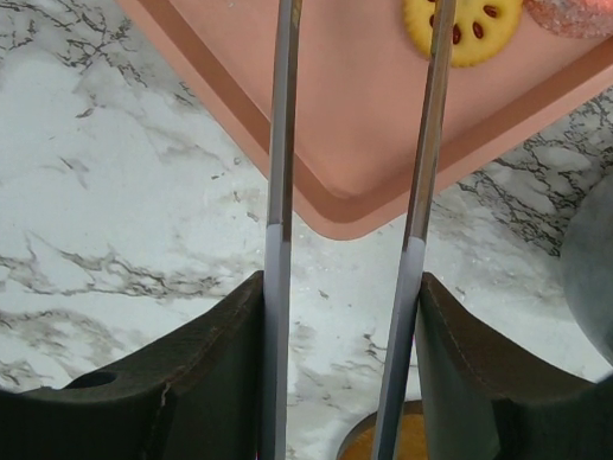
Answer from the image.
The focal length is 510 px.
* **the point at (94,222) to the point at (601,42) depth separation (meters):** 0.09
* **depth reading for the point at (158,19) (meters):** 0.20
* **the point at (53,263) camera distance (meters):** 0.29
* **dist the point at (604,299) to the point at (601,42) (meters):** 0.10
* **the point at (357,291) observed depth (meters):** 0.26
